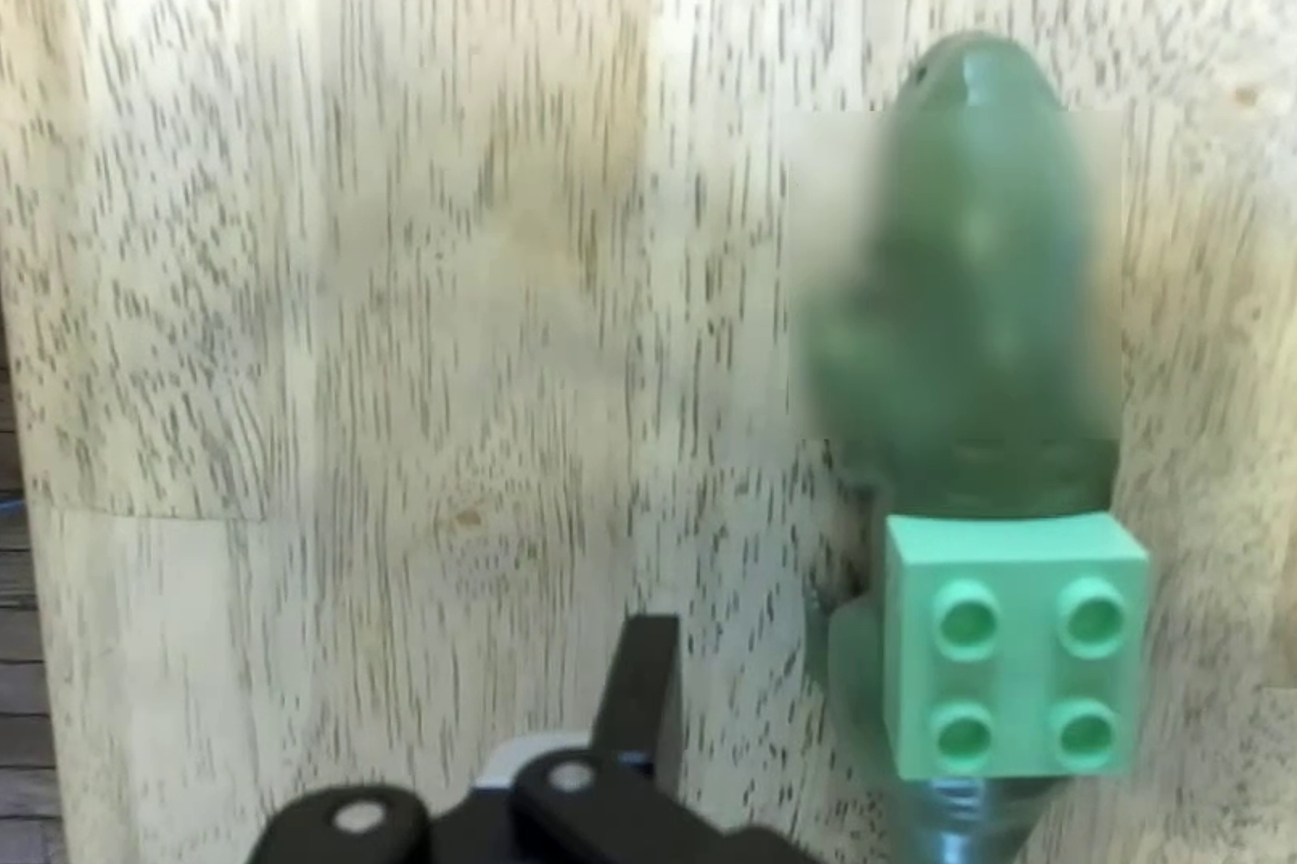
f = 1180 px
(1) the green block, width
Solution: I'd estimate 33 millimeters.
